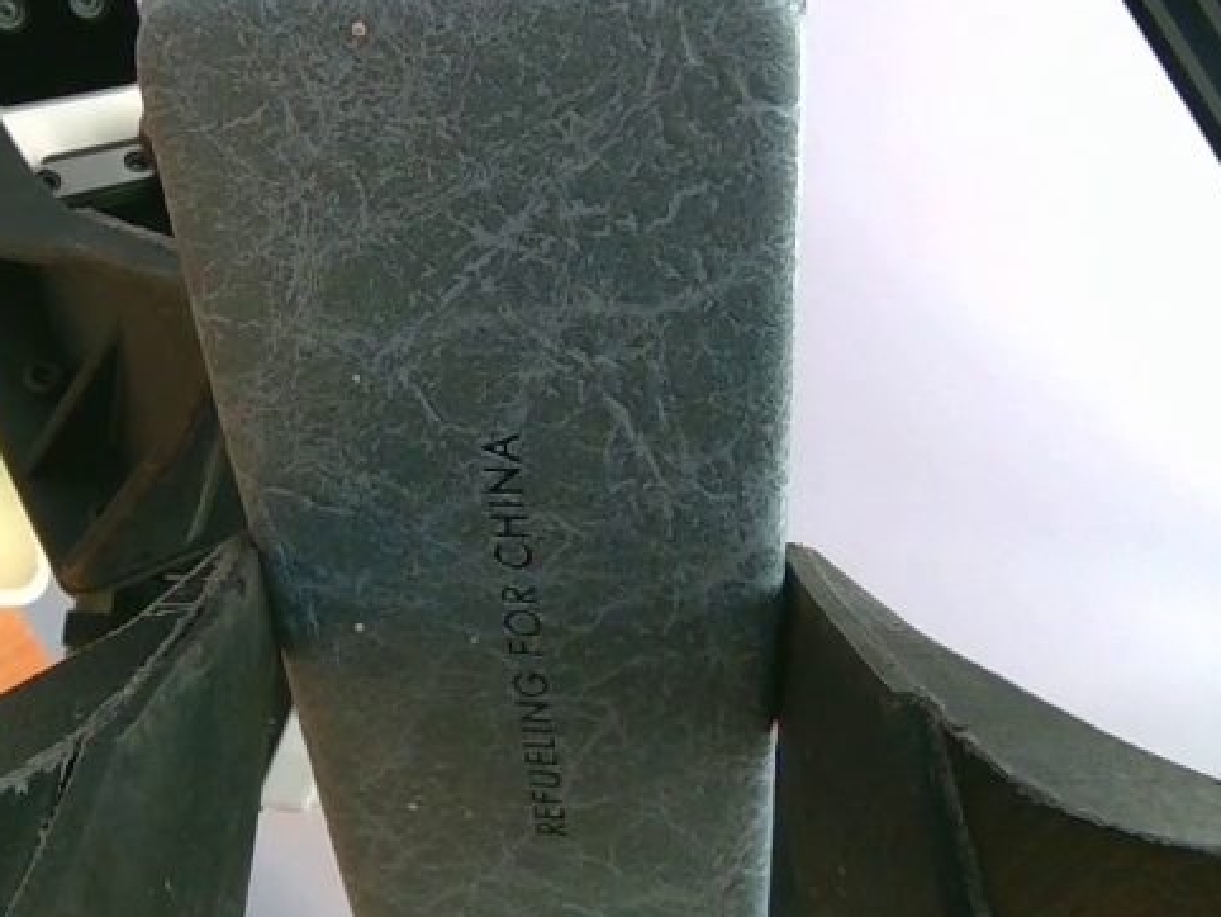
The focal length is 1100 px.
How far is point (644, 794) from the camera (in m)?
0.142
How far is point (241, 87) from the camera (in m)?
0.101
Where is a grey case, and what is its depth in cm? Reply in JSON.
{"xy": [472, 122], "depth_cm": 10.0}
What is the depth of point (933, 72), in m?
0.811
